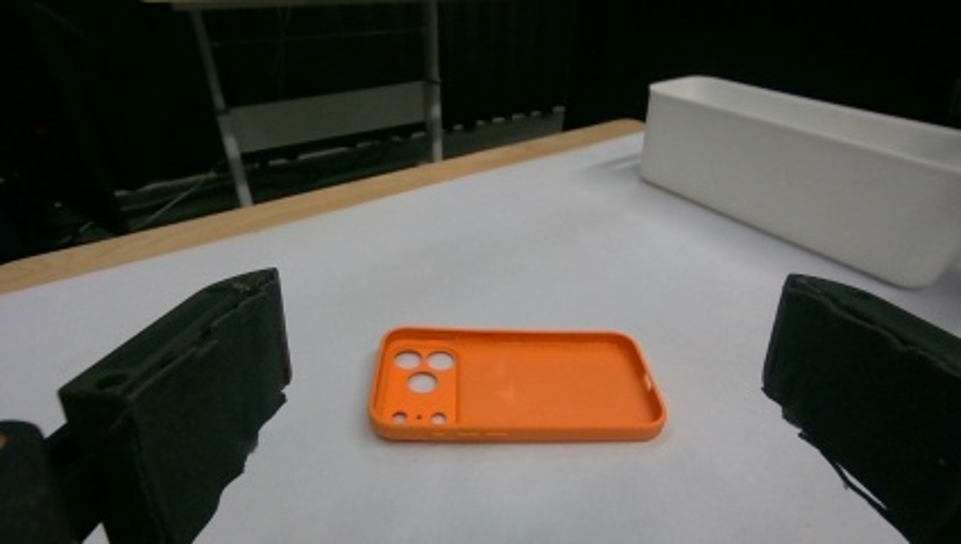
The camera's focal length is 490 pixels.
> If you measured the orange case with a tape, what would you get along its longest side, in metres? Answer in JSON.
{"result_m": 0.154}
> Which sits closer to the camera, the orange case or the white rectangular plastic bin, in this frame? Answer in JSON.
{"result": "orange case"}
